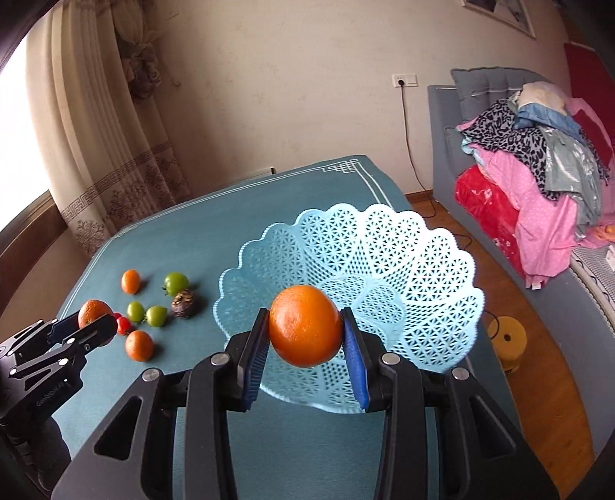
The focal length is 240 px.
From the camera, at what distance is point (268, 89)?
1.132 metres

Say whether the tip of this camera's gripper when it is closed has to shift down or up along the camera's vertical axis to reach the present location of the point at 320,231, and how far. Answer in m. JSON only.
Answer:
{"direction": "up", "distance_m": 0.062}

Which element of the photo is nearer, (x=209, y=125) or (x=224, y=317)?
(x=224, y=317)

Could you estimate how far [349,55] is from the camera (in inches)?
40.17

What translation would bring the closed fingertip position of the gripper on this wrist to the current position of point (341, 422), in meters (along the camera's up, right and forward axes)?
(-0.091, 0.026, 0.015)

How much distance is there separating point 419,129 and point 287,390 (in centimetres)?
170.6

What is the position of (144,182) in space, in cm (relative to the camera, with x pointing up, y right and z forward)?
(35.1, -79.0, 92.6)

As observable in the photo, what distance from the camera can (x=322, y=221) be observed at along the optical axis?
0.866ft

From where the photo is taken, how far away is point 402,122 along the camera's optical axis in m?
1.291

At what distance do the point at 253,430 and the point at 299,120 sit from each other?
4.817ft

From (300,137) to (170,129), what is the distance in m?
0.847

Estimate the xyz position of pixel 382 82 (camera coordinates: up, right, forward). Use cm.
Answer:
(106.7, 47.7, 112.6)

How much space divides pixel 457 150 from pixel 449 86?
465 millimetres

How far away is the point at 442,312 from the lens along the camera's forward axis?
0.562 ft

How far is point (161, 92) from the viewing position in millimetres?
1009

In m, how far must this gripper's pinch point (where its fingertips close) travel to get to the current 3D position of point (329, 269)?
0.134

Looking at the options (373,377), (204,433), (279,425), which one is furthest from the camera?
(279,425)

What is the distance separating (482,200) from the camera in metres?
1.002

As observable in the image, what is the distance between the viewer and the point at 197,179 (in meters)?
1.423

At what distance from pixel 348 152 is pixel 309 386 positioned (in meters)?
1.492

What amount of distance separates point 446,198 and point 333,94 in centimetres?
102.1

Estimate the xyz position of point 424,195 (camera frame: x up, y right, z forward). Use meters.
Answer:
(0.442, 0.910, 1.601)

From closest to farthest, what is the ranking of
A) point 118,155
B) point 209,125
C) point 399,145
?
point 118,155, point 209,125, point 399,145

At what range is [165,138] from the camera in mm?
1151

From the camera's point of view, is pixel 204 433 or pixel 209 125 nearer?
pixel 204 433

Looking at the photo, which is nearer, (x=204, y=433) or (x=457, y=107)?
(x=204, y=433)

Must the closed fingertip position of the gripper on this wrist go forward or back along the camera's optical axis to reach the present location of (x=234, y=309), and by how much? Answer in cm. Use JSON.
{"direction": "forward", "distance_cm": 5.2}
